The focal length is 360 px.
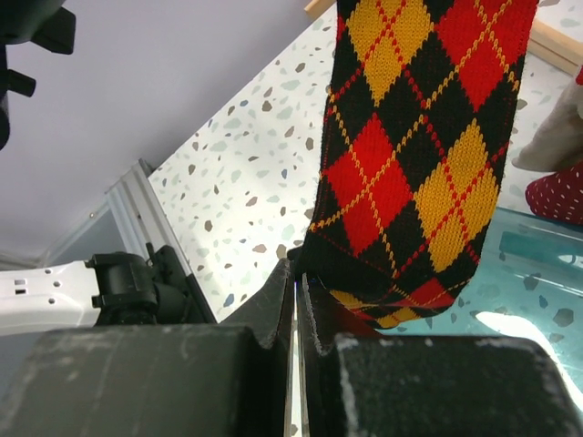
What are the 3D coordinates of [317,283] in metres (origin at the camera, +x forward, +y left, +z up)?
(0.113, -0.006, -0.019)

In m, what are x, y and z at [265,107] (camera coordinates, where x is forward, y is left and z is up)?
(0.574, 0.053, 0.187)

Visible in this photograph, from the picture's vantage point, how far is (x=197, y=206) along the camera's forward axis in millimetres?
571

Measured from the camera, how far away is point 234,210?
537mm

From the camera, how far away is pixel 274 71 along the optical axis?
592 mm

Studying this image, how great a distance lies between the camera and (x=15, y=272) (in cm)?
33.7

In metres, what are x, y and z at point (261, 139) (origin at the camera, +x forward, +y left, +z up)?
(0.558, 0.057, 0.131)

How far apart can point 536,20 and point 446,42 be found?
1.303ft

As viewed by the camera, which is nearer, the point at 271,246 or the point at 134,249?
the point at 271,246

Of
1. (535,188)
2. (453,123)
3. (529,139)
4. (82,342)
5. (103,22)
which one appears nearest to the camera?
(82,342)

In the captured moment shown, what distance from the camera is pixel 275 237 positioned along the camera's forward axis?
0.49 m

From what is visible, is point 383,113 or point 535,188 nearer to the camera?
point 383,113

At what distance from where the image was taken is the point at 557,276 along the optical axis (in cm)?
34.5

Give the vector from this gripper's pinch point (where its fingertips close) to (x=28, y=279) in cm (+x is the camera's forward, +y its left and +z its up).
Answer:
(18.8, 25.6, -3.5)

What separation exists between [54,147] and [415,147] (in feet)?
2.03

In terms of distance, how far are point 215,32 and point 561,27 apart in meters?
0.47

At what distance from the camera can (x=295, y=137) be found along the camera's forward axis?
0.53m

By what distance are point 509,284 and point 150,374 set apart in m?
0.40

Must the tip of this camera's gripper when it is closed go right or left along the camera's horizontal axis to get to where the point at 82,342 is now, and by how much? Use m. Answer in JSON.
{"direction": "left", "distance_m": 0.019}

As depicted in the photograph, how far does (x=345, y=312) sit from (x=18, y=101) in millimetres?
599

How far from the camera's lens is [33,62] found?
1.535 feet

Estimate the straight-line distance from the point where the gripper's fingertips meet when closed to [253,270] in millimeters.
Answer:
350

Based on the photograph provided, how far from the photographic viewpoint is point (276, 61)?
23.48 inches

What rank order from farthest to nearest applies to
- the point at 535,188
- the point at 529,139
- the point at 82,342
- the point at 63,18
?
1. the point at 529,139
2. the point at 535,188
3. the point at 63,18
4. the point at 82,342

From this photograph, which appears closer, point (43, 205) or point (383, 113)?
point (383, 113)

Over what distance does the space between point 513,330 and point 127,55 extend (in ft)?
1.99

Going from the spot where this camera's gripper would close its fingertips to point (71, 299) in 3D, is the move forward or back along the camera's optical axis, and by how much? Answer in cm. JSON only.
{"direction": "forward", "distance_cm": 20.1}
